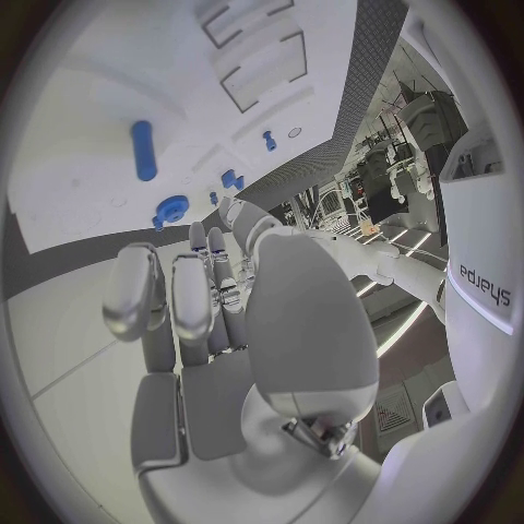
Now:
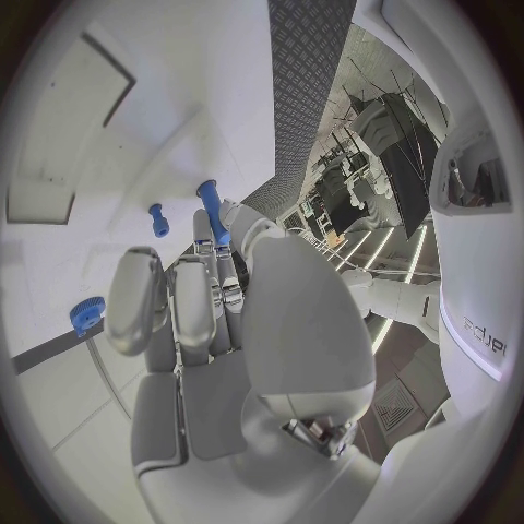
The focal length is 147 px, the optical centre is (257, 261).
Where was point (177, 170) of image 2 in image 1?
[286, 114]
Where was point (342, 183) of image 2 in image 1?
[384, 170]
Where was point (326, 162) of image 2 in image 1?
[371, 144]
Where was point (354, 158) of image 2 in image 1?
[400, 147]
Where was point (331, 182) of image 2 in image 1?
[373, 166]
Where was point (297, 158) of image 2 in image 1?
[348, 130]
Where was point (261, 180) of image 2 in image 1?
[322, 139]
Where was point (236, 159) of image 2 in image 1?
[314, 119]
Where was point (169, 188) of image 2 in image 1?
[277, 123]
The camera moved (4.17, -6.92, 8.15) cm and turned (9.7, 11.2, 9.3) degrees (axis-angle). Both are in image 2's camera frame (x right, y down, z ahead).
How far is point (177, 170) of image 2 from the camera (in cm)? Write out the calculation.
Same point in image 1: (286, 114)
Lens distortion: too large to triangulate
Estimated depth: about 9.1 cm
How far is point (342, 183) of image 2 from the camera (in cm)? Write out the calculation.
Same point in image 1: (384, 170)
Lens distortion: too large to triangulate
Estimated depth: about 161.0 cm
